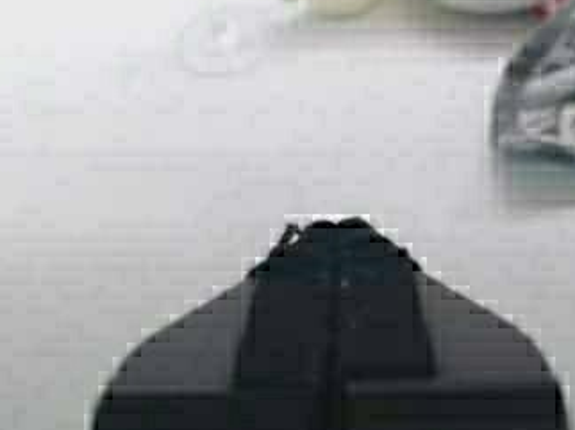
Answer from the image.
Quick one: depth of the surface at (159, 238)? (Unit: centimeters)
Looks like 69.6 centimeters.
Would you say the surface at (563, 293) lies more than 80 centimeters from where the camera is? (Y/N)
N
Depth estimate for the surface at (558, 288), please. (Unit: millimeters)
About 600 millimeters from the camera.
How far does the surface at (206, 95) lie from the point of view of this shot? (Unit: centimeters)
It's 76.7 centimeters away.
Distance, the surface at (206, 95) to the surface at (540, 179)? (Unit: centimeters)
Close to 23.6 centimeters.
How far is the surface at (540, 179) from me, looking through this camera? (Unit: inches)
The depth is 25.6 inches.
